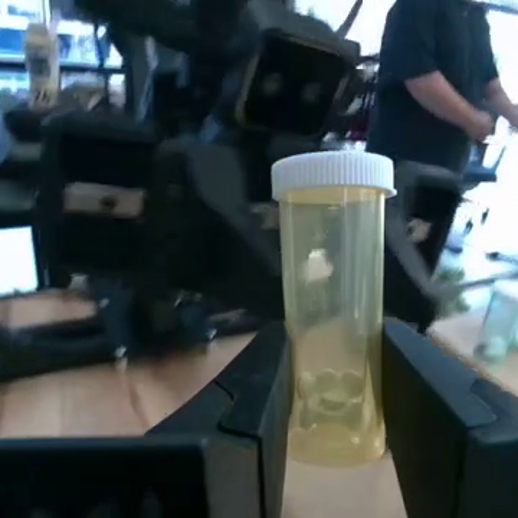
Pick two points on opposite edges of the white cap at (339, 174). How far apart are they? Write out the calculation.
Actual size ≈ 2.6 cm
Edges: (272, 176), (393, 173)
Size in pixels = √((393 − 272)² + (176 − 173)²) = 121 px
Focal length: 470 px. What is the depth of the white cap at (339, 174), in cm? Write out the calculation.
Depth = focal length × actual size / size in pixels = 470 × 2.6 / 121 = 10.1 cm
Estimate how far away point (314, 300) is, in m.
0.100
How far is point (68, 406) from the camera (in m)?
0.458
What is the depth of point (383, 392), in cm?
9.4
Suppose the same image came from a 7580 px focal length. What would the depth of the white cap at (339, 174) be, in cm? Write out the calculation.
Depth = focal length × actual size / size in pixels = 7580 × 2.6 / 121 = 162.9 cm
